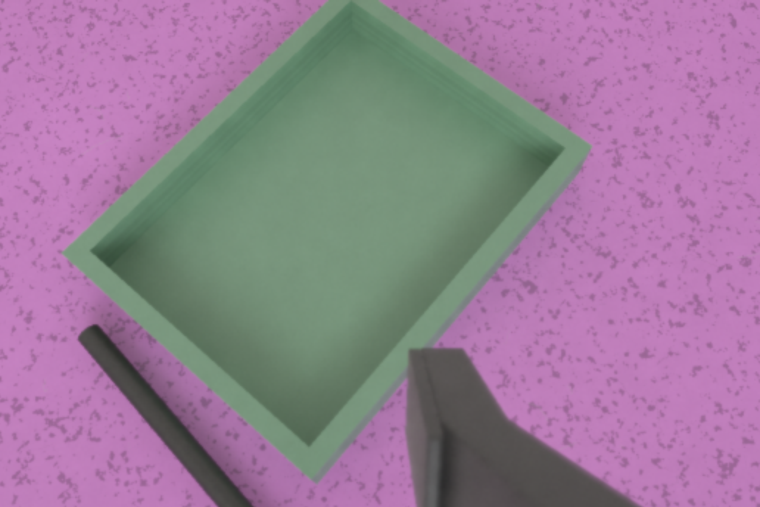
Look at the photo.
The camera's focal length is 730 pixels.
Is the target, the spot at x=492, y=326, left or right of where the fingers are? Right.
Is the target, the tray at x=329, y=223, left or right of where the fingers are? Right.
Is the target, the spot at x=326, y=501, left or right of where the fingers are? Right.
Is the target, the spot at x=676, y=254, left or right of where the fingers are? Right.
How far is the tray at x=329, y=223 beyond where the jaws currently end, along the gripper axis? 105 mm.
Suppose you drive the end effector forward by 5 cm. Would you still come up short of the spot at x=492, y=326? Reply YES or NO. YES.
